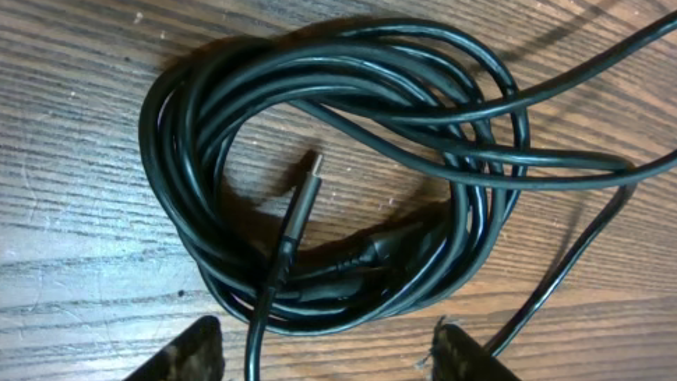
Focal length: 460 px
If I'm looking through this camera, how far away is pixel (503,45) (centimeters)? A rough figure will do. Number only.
15
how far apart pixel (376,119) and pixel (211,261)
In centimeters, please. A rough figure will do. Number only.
6
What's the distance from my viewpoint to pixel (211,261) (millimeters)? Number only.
134
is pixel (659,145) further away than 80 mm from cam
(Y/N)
Y
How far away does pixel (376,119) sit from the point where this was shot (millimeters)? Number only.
127
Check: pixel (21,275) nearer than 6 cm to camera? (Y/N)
N
